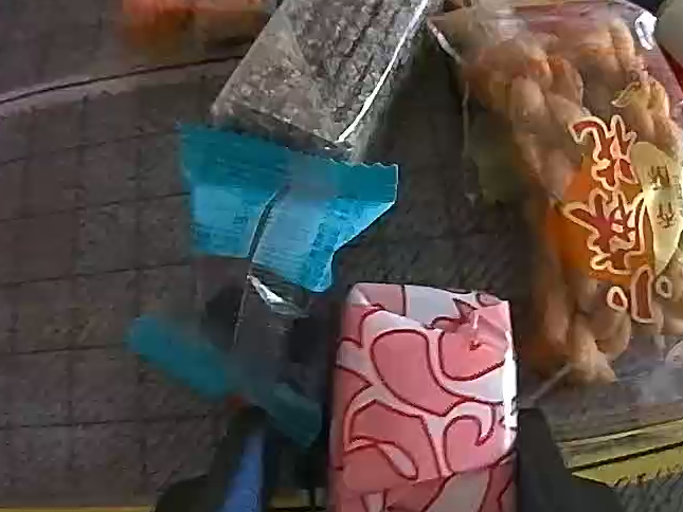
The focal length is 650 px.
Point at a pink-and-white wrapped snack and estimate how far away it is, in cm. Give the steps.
Pixel: (424, 419)
Opposite edges: (331, 419), (518, 425)
Span in the image = sqrt((518 - 331)^2 + (425 - 419)^2) = 187 px
Real span ≈ 3.2 cm
Depth = focal length * real span / span in the image = 650 * 3.2 / 187 = 11.1 cm
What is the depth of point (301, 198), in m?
0.115
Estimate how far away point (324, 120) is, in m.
0.113
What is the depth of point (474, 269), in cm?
14.0
